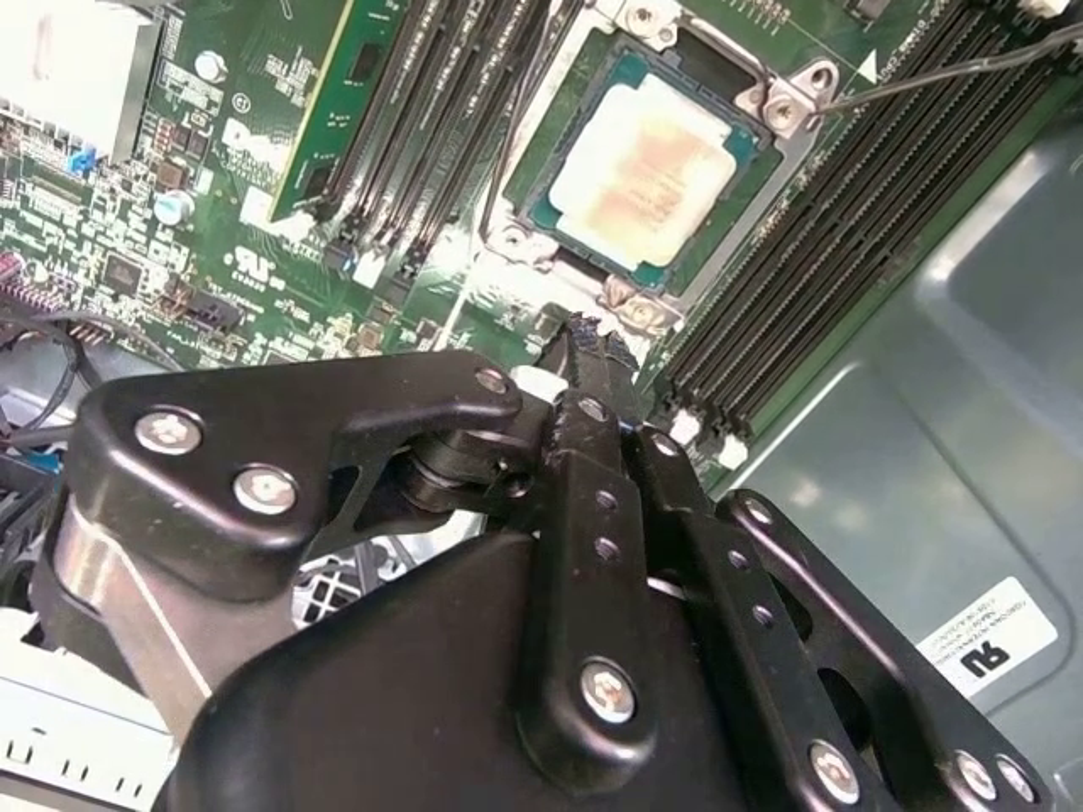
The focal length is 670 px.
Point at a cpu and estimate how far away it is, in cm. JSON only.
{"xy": [652, 166], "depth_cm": 19.0}
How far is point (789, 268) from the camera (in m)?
0.209
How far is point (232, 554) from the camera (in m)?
0.064
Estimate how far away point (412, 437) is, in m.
0.106
